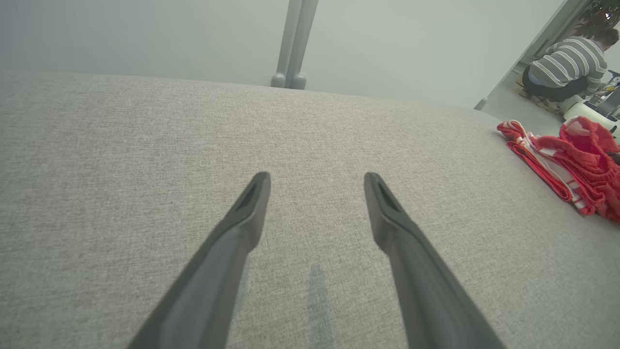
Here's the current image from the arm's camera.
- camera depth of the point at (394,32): 26.0 inches.
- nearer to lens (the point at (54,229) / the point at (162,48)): The point at (54,229).
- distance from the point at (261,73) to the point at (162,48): 8.7 inches.
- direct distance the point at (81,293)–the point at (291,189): 5.1 inches.
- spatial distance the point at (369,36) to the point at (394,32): 3.1 inches.
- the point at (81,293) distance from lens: 4.2 inches.
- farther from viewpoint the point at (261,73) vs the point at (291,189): The point at (261,73).
